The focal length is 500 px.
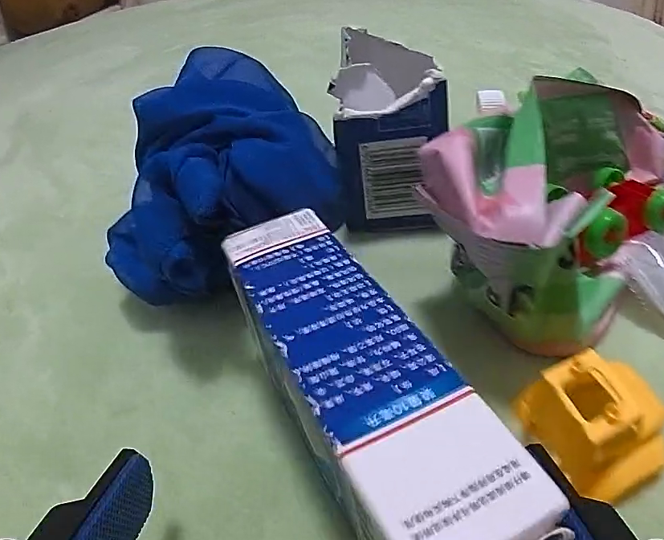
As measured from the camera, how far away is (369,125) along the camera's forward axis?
0.214 m

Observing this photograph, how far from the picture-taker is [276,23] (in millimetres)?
736

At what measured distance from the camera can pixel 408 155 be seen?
22.4cm

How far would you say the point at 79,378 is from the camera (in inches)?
7.36

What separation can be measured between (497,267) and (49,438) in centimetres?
17.7

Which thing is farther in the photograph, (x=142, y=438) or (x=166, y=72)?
(x=166, y=72)

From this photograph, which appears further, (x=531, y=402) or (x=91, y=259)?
(x=91, y=259)

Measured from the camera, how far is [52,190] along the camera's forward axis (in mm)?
343

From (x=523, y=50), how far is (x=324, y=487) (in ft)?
1.823

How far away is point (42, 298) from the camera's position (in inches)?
9.20

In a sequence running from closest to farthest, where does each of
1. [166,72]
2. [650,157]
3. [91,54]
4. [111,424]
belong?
[111,424] < [650,157] < [166,72] < [91,54]

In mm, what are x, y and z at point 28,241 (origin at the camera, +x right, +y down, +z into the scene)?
(-200, -24, 285)

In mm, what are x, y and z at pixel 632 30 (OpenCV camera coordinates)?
(525, -440, 689)

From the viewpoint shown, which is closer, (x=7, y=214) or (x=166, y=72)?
(x=7, y=214)

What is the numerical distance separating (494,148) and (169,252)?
127mm

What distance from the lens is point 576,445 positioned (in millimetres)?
123

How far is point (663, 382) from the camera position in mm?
155

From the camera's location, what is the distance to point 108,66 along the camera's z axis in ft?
2.234

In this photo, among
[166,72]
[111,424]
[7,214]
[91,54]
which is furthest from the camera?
[91,54]

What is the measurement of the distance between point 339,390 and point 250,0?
3.736ft

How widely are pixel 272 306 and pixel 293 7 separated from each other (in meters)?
0.885

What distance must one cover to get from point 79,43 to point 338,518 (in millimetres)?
1193

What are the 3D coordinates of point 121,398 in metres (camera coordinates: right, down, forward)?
(-0.082, 0.048, 0.177)
